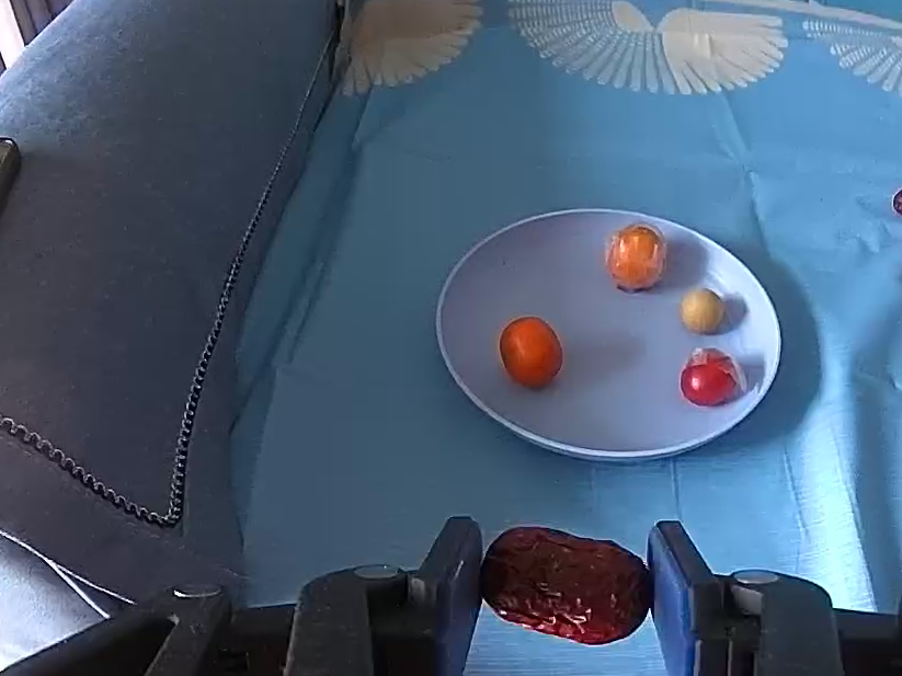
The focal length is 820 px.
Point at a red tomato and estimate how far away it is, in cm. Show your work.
Pixel: (528, 343)
Opposite edges: (514, 319), (546, 383)
Apparent size = √((546 − 514)² + (383 − 319)²) = 72 px
Physical size ≈ 3.7 cm
Depth = focal length × physical size ÷ apparent size = 820 × 3.7 ÷ 72 = 42.1 cm
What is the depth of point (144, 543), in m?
0.288
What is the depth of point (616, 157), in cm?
59.2
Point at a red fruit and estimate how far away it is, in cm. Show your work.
Pixel: (547, 580)
Opposite edges: (553, 634), (578, 536)
Apparent size = √((578 − 553)² + (634 − 536)²) = 101 px
Physical size ≈ 1.7 cm
Depth = focal length × physical size ÷ apparent size = 820 × 1.7 ÷ 101 = 13.8 cm
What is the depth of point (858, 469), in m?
0.402
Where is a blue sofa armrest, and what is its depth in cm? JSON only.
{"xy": [59, 481], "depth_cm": 26.0}
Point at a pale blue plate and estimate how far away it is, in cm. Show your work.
Pixel: (614, 402)
Opposite edges: (437, 335), (779, 335)
Apparent size = 779 − 437 = 342 px
Physical size ≈ 19.0 cm
Depth = focal length × physical size ÷ apparent size = 820 × 19.0 ÷ 342 = 45.6 cm
